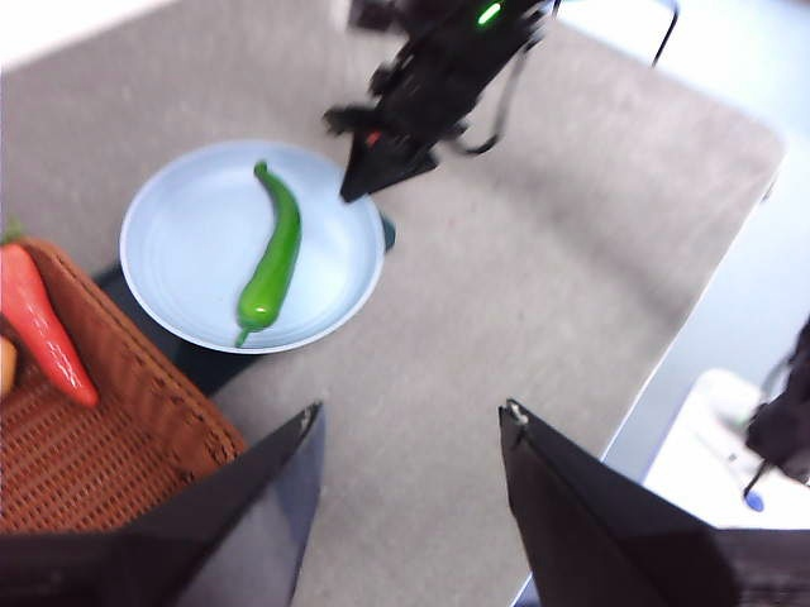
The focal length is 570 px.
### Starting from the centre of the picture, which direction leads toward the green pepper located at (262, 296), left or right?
left

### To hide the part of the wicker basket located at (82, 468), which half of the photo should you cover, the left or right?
left

